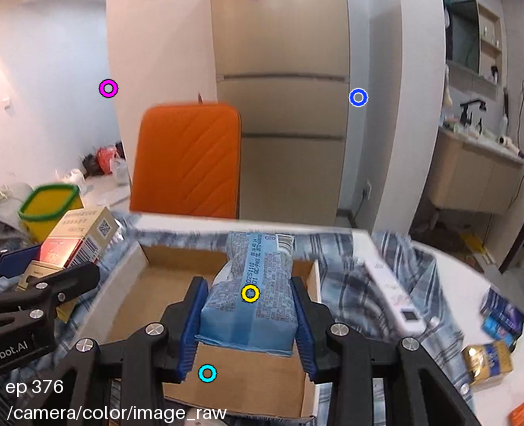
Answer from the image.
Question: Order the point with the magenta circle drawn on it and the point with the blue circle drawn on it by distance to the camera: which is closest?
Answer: the point with the blue circle drawn on it

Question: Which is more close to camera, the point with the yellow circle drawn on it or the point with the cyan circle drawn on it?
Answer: the point with the yellow circle drawn on it

